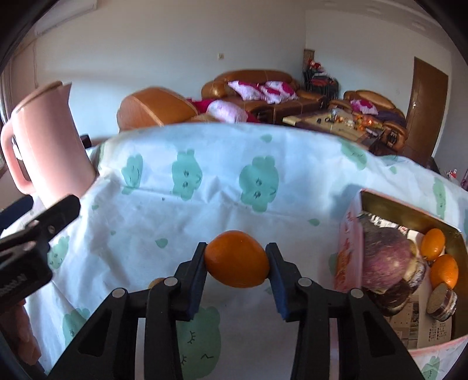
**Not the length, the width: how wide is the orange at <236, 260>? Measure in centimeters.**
3.9

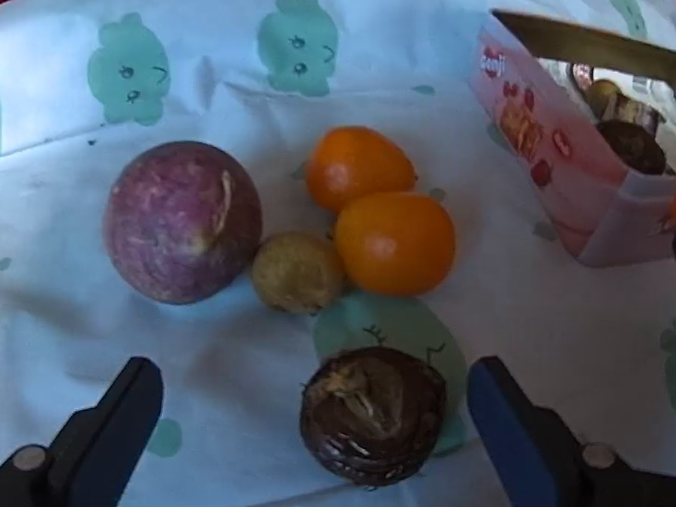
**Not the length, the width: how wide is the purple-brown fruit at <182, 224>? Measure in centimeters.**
4.8

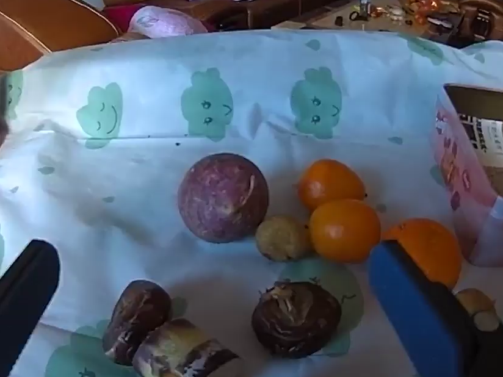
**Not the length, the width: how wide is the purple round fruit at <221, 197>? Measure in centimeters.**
4.9

